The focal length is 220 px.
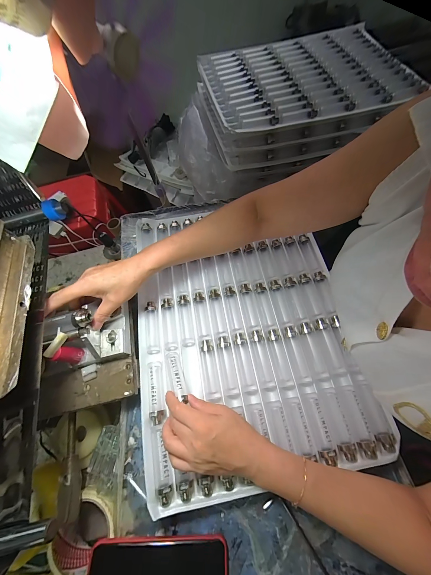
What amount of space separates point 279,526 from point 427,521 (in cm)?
16.2

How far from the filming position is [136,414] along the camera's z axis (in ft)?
1.10

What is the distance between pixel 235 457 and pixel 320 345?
19.9 centimetres

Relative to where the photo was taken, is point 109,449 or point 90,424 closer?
point 109,449

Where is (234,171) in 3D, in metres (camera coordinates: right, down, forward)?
(0.046, -0.275, 0.523)

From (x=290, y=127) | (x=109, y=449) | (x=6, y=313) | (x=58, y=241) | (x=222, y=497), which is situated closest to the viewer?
(x=6, y=313)

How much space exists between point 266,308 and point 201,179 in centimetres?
38.0

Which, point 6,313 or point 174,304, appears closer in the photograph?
point 6,313

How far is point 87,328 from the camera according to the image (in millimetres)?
292

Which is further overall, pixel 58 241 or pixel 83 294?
pixel 58 241

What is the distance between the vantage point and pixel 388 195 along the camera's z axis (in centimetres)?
20.6

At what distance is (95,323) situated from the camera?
302 millimetres

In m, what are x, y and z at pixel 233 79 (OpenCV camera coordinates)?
(0.042, -0.485, 0.518)

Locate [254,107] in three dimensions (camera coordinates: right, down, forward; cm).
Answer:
(8.3, -38.2, 47.0)

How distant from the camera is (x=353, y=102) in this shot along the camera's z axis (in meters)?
0.45

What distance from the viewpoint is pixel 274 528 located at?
27.6cm

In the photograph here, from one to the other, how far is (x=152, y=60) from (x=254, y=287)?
3.110 feet

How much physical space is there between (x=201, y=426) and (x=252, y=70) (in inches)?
29.18

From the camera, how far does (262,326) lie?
0.35m

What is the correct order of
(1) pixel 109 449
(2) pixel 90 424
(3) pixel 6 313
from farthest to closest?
(2) pixel 90 424
(1) pixel 109 449
(3) pixel 6 313

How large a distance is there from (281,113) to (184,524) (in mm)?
706

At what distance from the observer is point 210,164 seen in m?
0.51

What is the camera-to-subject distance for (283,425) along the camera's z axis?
0.954 feet
